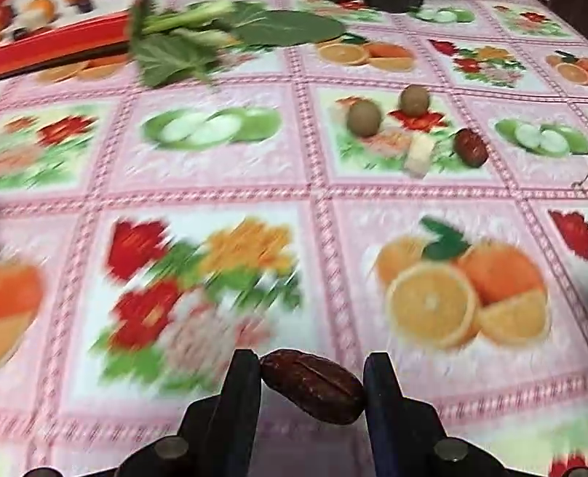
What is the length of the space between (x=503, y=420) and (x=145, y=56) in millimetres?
340

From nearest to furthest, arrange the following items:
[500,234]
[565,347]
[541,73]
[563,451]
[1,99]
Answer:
[563,451]
[565,347]
[500,234]
[1,99]
[541,73]

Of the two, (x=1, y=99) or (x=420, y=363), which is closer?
(x=420, y=363)

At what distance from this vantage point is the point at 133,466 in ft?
0.238

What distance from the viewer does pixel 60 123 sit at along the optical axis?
27.5 cm

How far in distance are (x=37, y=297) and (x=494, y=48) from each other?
0.453 meters

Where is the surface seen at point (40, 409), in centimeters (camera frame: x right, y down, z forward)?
(-10.0, 6.6, 14.7)

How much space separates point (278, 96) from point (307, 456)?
0.232 meters

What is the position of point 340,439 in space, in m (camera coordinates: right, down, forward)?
(0.016, 0.072, 0.148)

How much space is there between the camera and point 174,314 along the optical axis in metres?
0.180

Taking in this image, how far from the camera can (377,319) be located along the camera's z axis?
0.606ft

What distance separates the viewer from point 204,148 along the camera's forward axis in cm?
25.5

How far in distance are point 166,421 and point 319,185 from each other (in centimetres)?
14.4

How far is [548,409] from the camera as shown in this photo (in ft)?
0.512

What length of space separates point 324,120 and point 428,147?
0.249 feet

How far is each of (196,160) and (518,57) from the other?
34.7cm

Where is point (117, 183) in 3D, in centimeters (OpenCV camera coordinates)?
(-9.7, -3.0, 23.4)

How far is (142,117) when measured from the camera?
0.915 ft

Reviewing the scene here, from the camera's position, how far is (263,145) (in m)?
0.259

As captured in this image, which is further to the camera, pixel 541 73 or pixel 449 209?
pixel 541 73

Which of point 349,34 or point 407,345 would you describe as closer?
point 407,345

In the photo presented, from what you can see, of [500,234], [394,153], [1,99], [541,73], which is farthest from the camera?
[541,73]

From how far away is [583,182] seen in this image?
26.0cm
